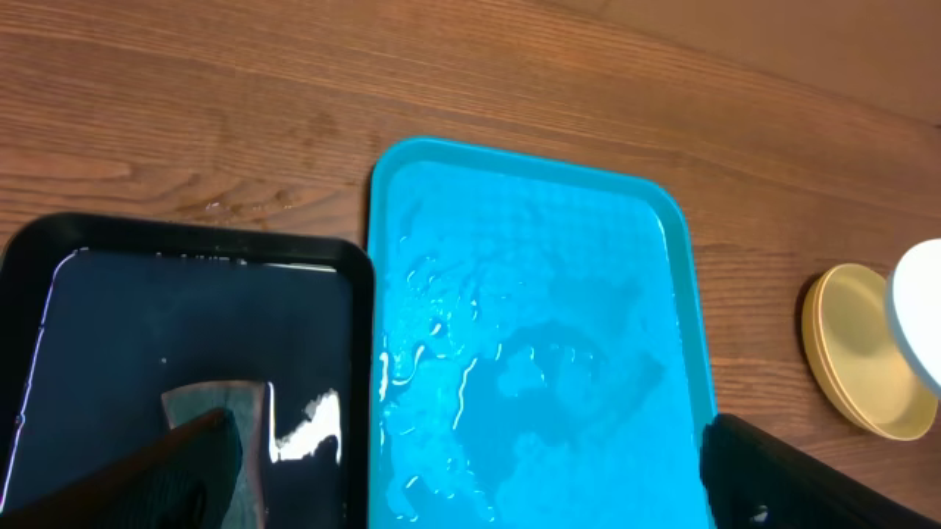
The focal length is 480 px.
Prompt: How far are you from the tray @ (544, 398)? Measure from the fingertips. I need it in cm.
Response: About 28.3 centimeters.

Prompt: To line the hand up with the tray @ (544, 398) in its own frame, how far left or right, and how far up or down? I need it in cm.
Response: 5.6 centimeters right, 17.9 centimeters down.

